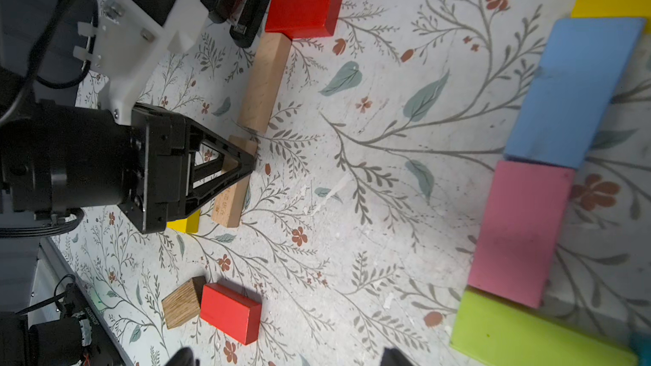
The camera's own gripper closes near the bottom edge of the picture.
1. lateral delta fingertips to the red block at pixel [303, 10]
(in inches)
0.3 inches to the right.
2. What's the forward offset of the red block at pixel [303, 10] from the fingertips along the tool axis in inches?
7.6 inches.
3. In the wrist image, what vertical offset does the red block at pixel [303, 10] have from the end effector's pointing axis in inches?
4.4 inches up.
